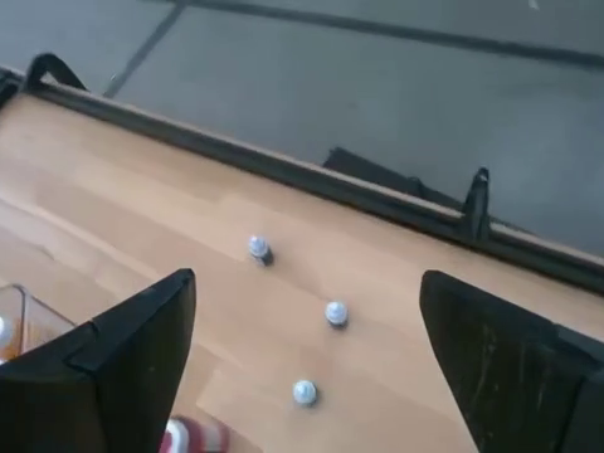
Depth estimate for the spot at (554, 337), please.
about 7.0 centimetres
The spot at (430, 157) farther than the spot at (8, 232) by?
about 90.6 centimetres
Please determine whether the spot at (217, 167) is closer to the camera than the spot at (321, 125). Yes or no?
yes
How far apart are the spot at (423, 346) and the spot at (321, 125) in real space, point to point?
about 130.8 centimetres
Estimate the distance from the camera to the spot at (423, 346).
about 35.5 centimetres
